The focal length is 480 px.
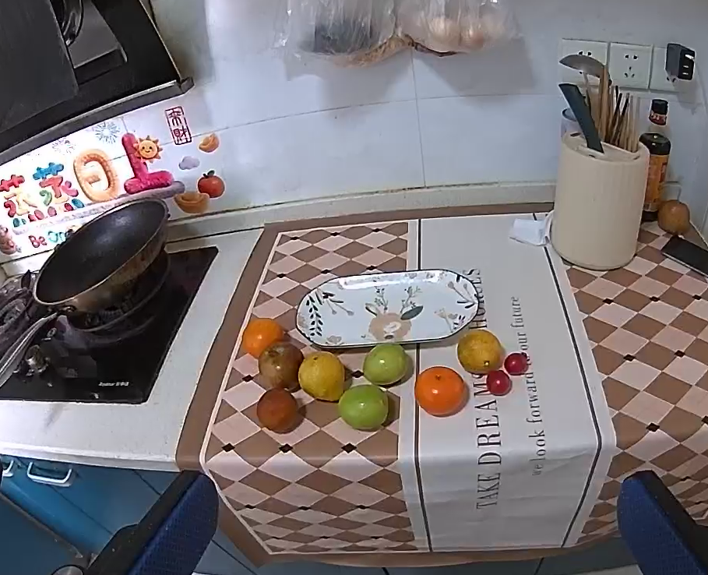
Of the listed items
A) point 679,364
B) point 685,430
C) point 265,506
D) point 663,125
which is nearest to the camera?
point 685,430

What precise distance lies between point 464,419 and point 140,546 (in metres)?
0.540

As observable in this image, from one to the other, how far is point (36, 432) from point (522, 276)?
35.31 inches

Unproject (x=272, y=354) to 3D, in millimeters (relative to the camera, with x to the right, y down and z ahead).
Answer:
(-112, 90, 652)

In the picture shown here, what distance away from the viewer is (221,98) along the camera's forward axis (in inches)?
34.07

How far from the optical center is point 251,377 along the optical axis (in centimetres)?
70.1

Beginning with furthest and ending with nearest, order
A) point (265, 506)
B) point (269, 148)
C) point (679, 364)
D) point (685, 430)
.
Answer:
point (269, 148)
point (265, 506)
point (679, 364)
point (685, 430)

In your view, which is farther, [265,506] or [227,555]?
[227,555]

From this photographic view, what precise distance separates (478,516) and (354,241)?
0.549m

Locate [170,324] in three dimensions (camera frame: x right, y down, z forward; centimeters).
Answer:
(-33.6, 6.1, 83.6)

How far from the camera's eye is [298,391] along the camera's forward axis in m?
0.663

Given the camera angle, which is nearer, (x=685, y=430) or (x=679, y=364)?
(x=685, y=430)

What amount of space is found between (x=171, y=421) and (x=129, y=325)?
25.5 centimetres

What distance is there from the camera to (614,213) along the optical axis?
66.9cm

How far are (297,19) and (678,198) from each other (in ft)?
2.766

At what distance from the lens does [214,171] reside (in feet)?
3.196

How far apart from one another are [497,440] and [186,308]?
1.983 feet

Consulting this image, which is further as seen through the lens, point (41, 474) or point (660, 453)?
point (41, 474)

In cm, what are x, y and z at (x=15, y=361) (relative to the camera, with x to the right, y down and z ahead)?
(-54.0, 9.7, 61.7)

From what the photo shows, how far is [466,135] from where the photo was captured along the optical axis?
34.30 inches

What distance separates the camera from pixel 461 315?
2.308 feet

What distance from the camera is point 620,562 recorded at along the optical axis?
950 mm

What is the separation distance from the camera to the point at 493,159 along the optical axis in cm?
89.5
